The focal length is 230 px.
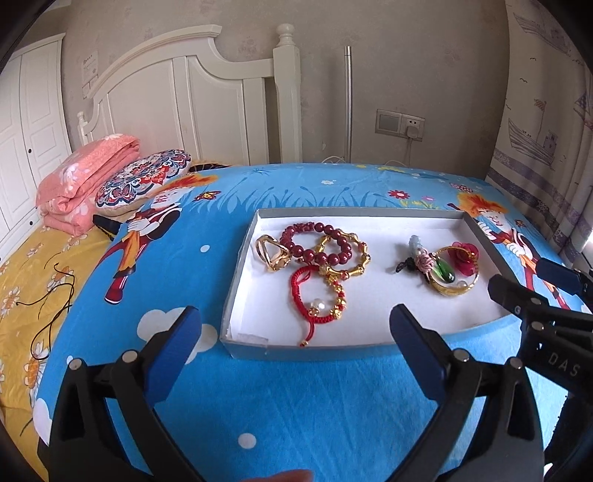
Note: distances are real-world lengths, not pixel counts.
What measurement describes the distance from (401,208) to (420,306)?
5.14 inches

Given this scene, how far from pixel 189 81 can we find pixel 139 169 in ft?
1.360

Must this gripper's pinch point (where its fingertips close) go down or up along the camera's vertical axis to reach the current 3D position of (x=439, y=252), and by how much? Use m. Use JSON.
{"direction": "up", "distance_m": 0.025}

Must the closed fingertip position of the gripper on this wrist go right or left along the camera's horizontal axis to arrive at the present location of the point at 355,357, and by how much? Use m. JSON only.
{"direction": "right", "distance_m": 0.045}

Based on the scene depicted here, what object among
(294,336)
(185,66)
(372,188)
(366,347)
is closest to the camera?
(366,347)

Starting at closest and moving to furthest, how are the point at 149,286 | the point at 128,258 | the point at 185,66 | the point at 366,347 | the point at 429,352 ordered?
the point at 429,352 < the point at 366,347 < the point at 149,286 < the point at 128,258 < the point at 185,66

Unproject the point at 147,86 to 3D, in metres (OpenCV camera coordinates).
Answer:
(-0.678, -0.721, 0.694)

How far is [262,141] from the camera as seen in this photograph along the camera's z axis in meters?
0.786

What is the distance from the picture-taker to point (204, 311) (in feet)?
0.651

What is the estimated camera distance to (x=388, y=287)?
0.209 metres

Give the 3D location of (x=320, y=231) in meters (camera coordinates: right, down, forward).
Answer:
(0.030, -0.015, 0.270)

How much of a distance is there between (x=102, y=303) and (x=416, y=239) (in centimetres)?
37.9

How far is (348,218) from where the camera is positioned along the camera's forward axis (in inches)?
10.77

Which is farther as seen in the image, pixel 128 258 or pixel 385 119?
pixel 385 119

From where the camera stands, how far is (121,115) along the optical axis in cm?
80.6

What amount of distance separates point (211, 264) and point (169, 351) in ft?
0.598

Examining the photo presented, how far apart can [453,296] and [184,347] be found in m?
0.238

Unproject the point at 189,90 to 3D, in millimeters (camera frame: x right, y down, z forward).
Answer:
(-427, -618, 695)

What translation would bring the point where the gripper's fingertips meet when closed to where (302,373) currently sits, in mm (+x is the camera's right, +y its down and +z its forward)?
(6, 63, 22)

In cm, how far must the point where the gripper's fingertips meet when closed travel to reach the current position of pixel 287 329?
6.3

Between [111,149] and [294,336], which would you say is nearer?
[294,336]

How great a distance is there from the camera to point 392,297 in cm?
20.1

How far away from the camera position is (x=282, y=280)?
8.75 inches

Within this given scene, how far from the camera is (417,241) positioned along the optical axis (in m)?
0.227

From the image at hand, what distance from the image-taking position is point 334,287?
8.12 inches

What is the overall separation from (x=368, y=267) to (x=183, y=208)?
0.982 ft

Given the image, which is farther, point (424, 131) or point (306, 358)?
point (424, 131)
